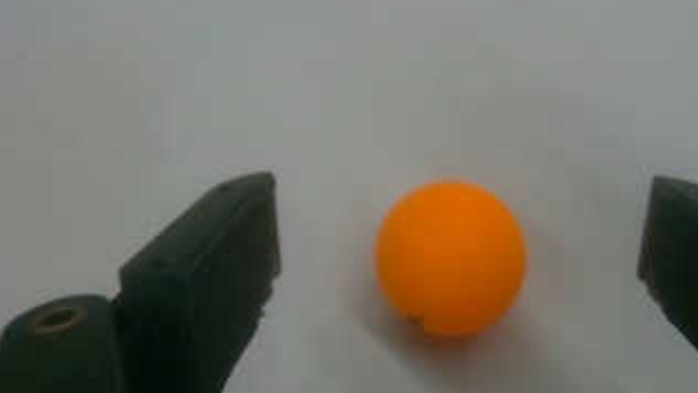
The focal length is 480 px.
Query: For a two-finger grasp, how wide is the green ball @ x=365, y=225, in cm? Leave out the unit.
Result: Can't see any green ball.
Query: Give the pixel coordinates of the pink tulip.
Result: No pink tulip in this image.
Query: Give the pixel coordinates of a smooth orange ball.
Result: x=451, y=257
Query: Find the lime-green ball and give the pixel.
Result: Can't see any lime-green ball.
